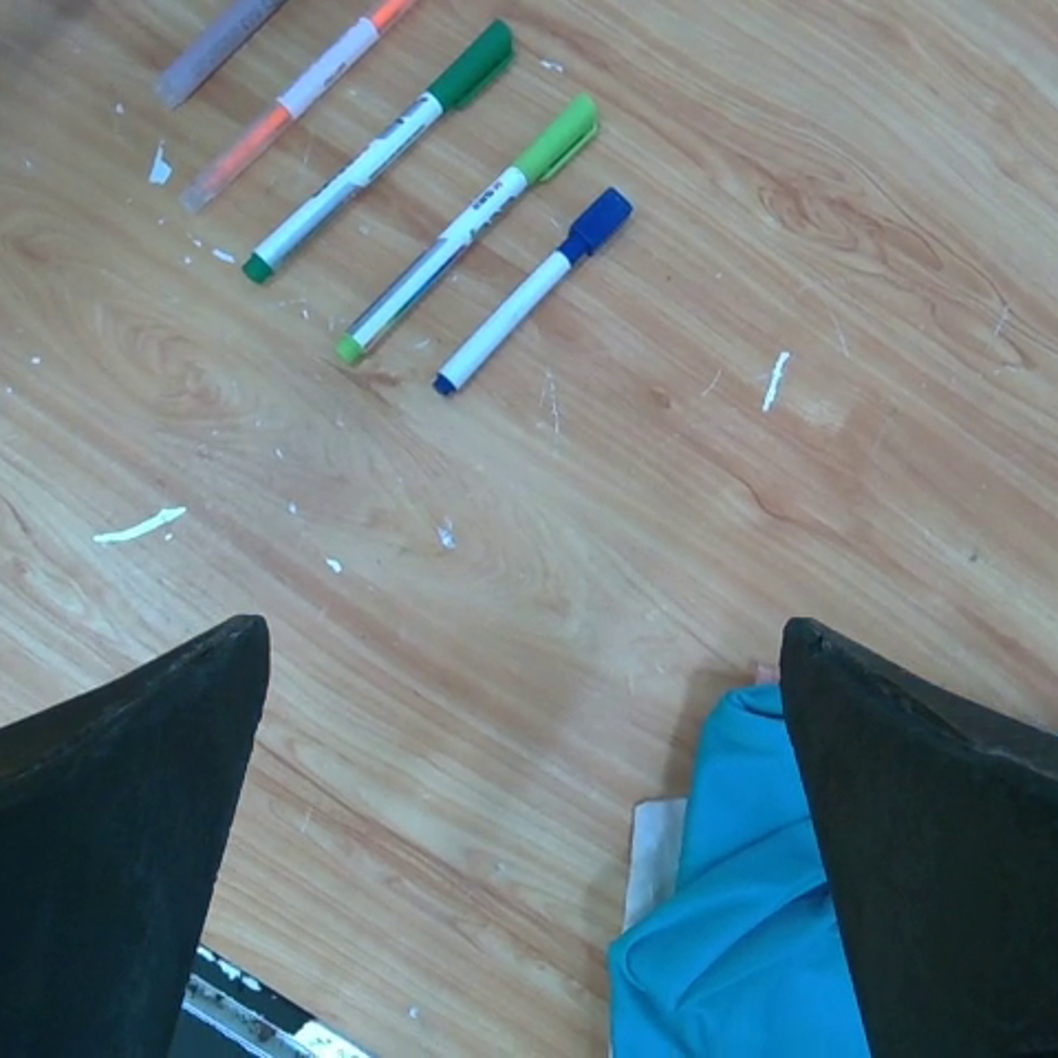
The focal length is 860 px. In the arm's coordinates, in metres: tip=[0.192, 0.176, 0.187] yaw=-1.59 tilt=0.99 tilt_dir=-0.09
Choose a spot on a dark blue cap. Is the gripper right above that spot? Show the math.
Dark blue cap: pixel (611, 208)
Spot straight below the gripper: (459, 629)
Error right in the image ≈ 0.056 m
Error up in the image ≈ 0.162 m
Image right, in the arm's axes = (cos(yaw), sin(yaw)) = (cos(-1.59), sin(-1.59)) = (-0.019, -1.000)
Image up, in the arm's axes = (-sin(yaw), cos(yaw)) = (1.000, -0.019)
Move = error right · image right + error up · image up = 0.056 · (-0.019, -1.000) + 0.162 · (1.000, -0.019) = (0.161, -0.059) m
New position = tip + move = (0.192, 0.176) + (0.161, -0.059) = (0.353, 0.117) m
Distance to move = √(0.161² + (-0.059)²) = 0.171 m
Lined up (within 0.02 m)? 0.171 ≥ 0.02, so no
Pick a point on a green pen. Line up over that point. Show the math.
Green pen: pixel (571, 131)
Spot straight below the gripper: (459, 629)
Error right in the image ≈ 0.041 m
Error up in the image ≈ 0.194 m
Image right, in the arm's axes = (cos(yaw), sin(yaw)) = (cos(-1.59), sin(-1.59)) = (-0.019, -1.000)
Image up, in the arm's axes = (-sin(yaw), cos(yaw)) = (1.000, -0.019)
Move = error right · image right + error up · image up = 0.041 · (-0.019, -1.000) + 0.194 · (1.000, -0.019) = (0.193, -0.045) m
New position = tip + move = (0.192, 0.176) + (0.193, -0.045) = (0.385, 0.131) m
Distance to move = √(0.193² + (-0.045)²) = 0.198 m
Already lined up (within 0.02 m)? 0.198 ≥ 0.02, so no
